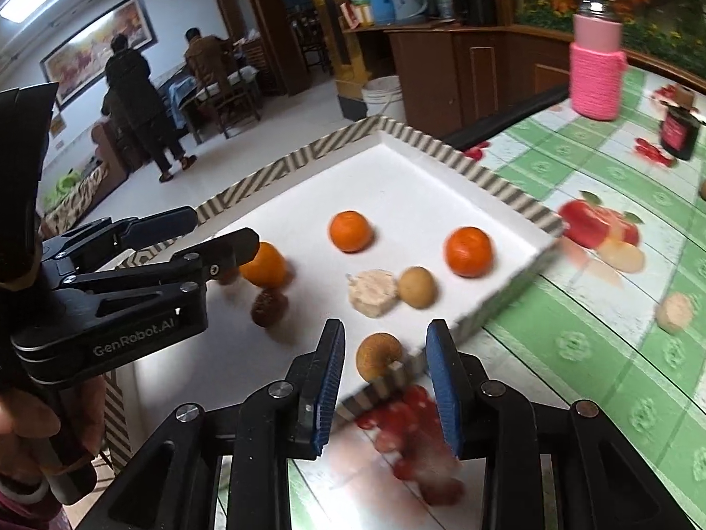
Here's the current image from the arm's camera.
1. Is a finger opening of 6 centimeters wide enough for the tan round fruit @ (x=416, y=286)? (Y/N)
Y
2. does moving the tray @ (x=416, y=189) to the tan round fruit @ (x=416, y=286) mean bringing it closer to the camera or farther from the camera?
closer
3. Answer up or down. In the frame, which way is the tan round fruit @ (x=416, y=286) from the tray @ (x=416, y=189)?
down
